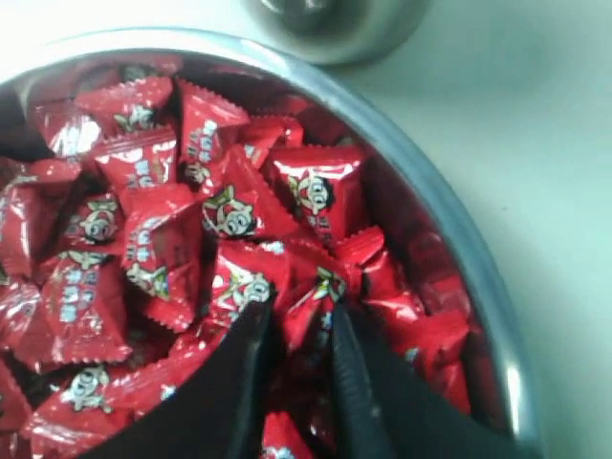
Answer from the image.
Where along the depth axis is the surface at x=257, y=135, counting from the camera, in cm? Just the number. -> 14.9
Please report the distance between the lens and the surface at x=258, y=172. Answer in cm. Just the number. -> 13.9
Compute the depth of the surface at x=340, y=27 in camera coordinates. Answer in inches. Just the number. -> 5.4
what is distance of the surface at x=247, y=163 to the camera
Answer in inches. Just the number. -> 5.4
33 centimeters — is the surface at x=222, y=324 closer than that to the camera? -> Yes.
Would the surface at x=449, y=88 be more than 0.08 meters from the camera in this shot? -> Yes.
